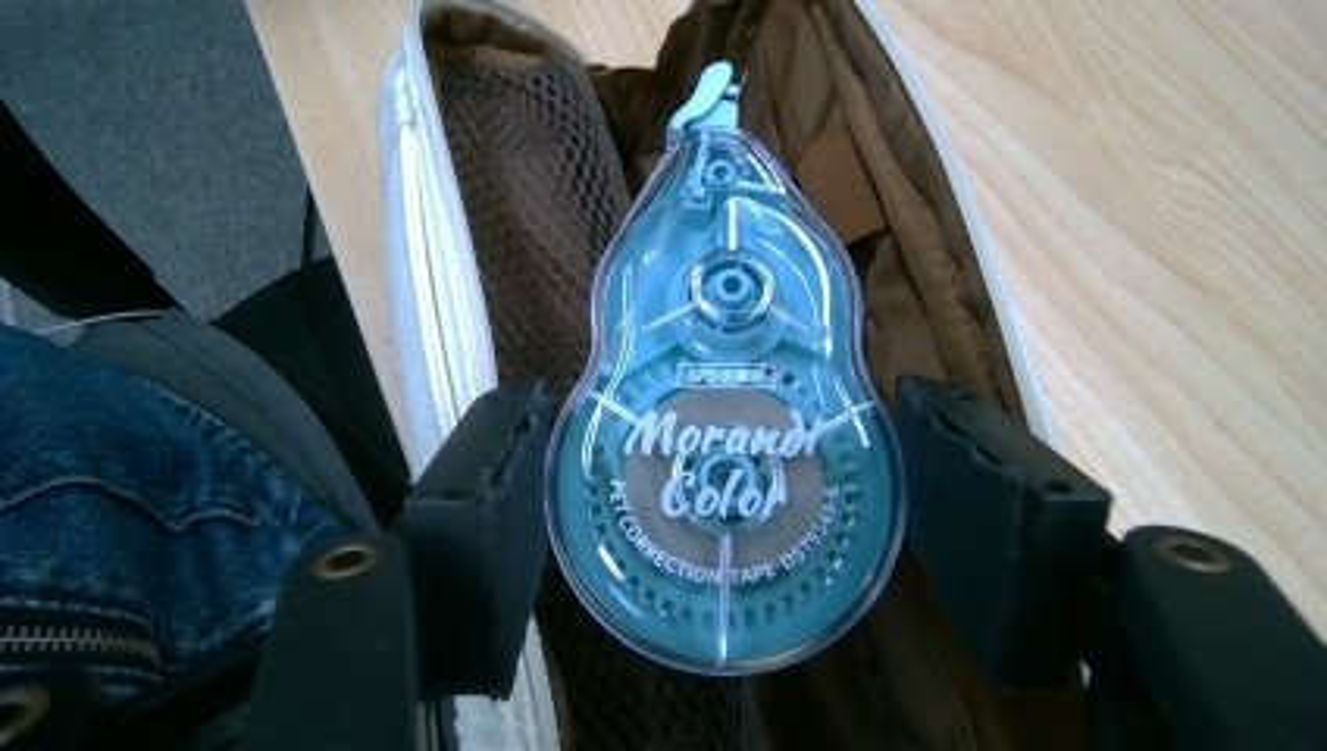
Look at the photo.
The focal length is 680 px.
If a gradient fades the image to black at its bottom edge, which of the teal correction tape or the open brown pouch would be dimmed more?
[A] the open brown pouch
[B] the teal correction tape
[B]
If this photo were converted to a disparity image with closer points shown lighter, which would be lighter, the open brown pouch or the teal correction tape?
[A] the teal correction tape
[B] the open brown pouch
[A]
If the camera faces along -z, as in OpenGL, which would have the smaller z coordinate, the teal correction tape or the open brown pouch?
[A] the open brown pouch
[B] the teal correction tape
[A]
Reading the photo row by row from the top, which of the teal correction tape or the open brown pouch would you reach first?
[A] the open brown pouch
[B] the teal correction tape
[A]
